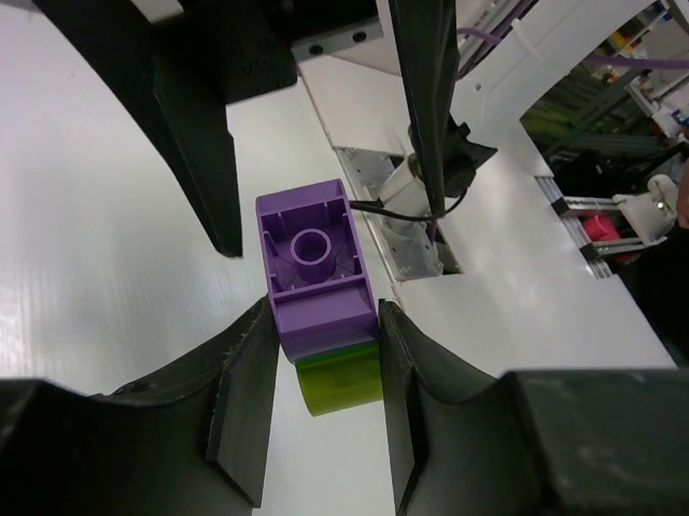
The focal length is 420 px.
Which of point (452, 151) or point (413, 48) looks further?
point (452, 151)

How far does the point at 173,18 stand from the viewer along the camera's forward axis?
0.515 ft

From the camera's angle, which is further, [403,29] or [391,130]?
[391,130]

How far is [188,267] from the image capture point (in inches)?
14.66

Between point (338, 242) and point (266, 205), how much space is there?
0.093 feet

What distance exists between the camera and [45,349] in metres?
0.285

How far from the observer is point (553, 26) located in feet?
1.118

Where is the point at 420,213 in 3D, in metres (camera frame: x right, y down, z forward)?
(0.089, -0.056, 0.524)

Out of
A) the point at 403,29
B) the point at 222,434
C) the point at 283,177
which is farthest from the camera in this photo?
the point at 283,177

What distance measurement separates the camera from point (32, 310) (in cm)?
29.2

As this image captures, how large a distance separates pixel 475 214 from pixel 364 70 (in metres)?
0.311

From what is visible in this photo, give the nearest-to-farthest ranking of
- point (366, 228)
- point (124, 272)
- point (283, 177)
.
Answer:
point (124, 272) < point (283, 177) < point (366, 228)

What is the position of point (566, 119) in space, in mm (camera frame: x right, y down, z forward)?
(2016, -1283, 3866)

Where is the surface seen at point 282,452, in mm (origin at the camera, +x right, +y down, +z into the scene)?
(-53, 154, 334)

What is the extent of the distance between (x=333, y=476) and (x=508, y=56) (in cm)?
39.4

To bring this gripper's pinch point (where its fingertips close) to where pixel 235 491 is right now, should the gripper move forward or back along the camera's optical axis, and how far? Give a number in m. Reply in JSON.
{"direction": "back", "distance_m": 0.061}

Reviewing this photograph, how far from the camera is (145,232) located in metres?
0.367

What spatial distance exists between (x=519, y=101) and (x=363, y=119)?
29.0 centimetres

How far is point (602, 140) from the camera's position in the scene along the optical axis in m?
2.846

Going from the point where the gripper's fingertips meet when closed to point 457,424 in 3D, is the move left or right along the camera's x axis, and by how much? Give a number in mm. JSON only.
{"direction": "right", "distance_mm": 19}

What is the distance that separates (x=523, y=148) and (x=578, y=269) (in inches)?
12.38

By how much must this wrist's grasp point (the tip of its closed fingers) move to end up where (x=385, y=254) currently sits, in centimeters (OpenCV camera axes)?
(5.2, -2.4, 36.7)

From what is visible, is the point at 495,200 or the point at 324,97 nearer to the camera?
the point at 324,97

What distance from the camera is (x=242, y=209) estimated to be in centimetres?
43.9

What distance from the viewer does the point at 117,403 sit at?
0.147 ft

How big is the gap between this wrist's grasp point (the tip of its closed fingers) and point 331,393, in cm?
3.3

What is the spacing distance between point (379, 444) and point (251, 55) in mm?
336
